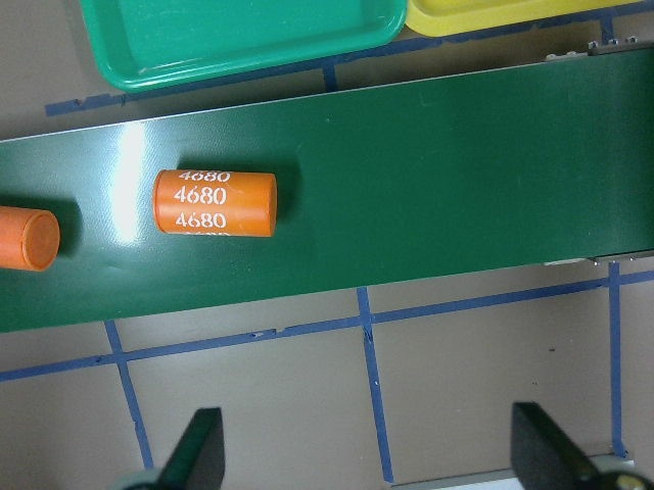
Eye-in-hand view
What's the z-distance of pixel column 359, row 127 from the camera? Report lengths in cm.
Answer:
About 34.8 centimetres from the camera.
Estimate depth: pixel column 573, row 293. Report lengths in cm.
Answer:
44.9 centimetres.
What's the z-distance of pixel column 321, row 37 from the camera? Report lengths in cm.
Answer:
Close to 38.5 centimetres.
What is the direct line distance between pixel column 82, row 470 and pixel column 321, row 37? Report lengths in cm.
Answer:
The distance is about 49.4 centimetres.
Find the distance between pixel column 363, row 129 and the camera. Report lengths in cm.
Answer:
About 34.8 centimetres from the camera.
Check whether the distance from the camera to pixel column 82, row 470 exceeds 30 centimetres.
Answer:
Yep
